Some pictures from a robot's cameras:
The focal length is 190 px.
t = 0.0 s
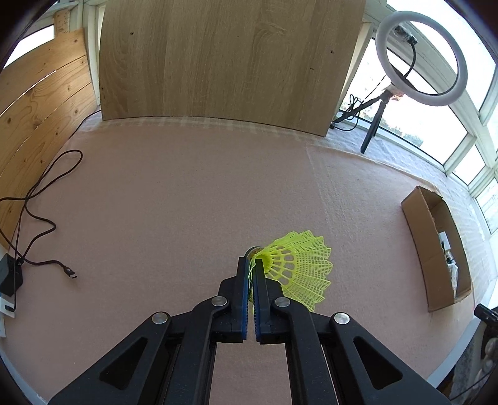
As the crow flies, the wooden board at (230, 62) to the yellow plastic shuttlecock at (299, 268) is 14.5 inches.
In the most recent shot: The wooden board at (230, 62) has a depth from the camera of 11.2 inches.
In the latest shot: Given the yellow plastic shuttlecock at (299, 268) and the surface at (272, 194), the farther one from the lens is the surface at (272, 194).
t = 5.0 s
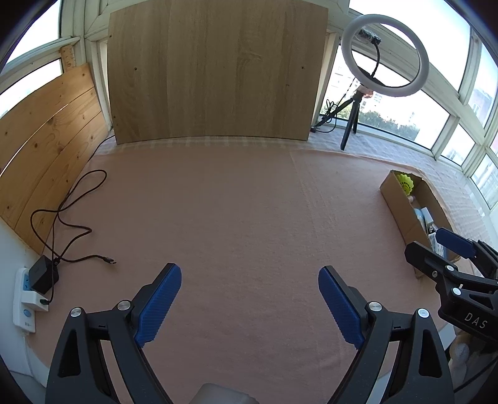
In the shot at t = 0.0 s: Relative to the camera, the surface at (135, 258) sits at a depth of 7.4 inches.
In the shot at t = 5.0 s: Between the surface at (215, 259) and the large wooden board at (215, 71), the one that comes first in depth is the surface at (215, 259).
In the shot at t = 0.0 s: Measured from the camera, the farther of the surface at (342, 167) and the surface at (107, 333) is the surface at (342, 167).
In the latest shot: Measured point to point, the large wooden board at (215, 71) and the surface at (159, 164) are 9.9 inches apart.
